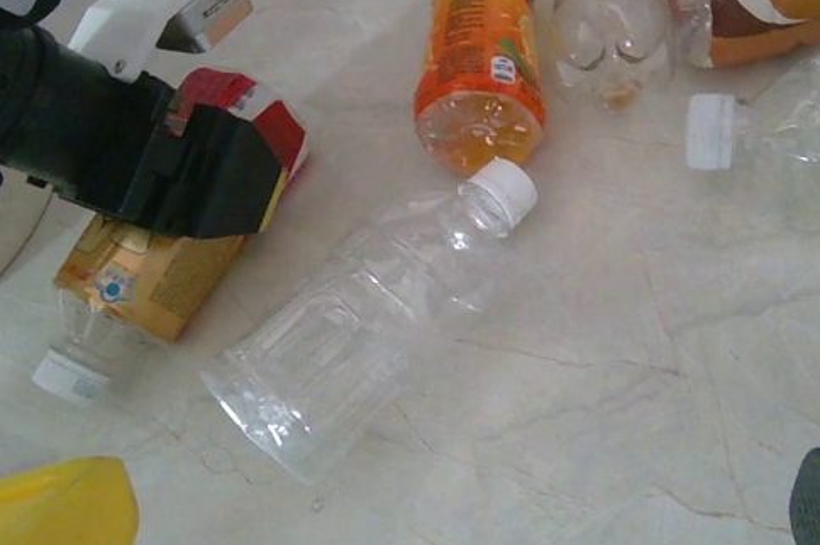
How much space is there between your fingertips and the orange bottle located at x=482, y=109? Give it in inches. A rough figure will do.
About 9 inches from the orange bottle located at x=482, y=109.
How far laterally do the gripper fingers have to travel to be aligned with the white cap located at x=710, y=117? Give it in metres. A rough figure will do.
Should be 0.10 metres right.
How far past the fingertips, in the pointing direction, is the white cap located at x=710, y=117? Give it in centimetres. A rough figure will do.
Approx. 20 centimetres.
